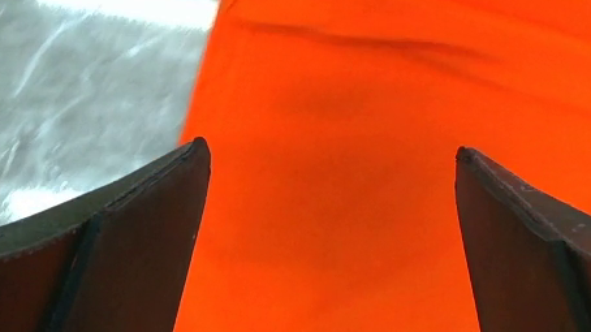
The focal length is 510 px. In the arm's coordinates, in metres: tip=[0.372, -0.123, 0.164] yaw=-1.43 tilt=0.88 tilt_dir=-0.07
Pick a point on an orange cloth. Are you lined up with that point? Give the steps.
Orange cloth: pixel (380, 43)
Where the gripper would land if lowered vertically: (277, 119)
Offset right in the picture ~ 0.060 m
Offset up in the picture ~ 0.044 m
Picture right, in the arm's axes = (cos(yaw), sin(yaw)) = (cos(-1.43), sin(-1.43)) = (0.140, -0.990)
Picture up, in the arm's axes = (-sin(yaw), cos(yaw)) = (0.990, 0.140)
Move = offset right * picture right + offset up * picture up = 0.060 * (0.140, -0.990) + 0.044 * (0.990, 0.140) = (0.052, -0.053) m
New position = tip + move = (0.372, -0.123) + (0.052, -0.053) = (0.424, -0.176) m
Distance to move = sqrt(0.052**2 + (-0.053)**2) = 0.074 m
Lined up (within 0.02 m)? 0.074 >= 0.02, so no
